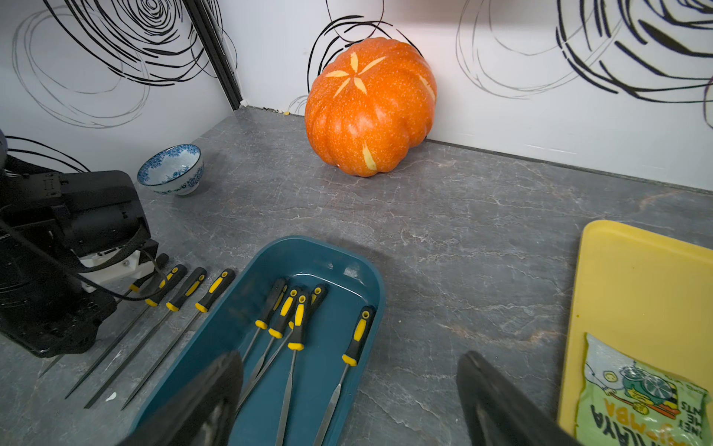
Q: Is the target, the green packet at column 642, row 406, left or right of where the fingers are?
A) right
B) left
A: A
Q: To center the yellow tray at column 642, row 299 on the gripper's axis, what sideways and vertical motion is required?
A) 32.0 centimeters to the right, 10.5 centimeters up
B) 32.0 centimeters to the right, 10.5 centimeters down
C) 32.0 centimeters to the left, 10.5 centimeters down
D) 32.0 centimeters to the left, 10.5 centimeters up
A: B
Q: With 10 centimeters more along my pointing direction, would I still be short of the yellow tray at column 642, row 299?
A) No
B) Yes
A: B
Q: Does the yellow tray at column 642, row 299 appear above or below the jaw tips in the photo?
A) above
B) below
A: A
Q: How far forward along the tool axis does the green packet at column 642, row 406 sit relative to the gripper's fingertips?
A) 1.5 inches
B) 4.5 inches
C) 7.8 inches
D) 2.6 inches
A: D
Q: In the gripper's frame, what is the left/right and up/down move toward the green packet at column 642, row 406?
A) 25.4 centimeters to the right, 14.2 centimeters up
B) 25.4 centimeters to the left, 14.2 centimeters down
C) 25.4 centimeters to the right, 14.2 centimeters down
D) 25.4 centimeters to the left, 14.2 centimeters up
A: C
